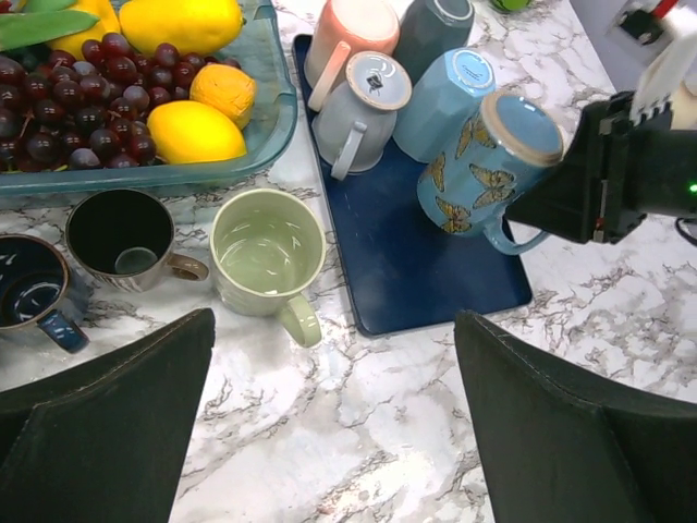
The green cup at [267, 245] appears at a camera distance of 0.410 m.
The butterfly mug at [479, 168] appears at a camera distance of 0.363 m.
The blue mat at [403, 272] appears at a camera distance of 0.448 m.
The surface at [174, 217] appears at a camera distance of 0.392 m.
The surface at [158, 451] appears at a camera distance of 0.107 m.
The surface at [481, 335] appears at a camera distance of 0.120 m.
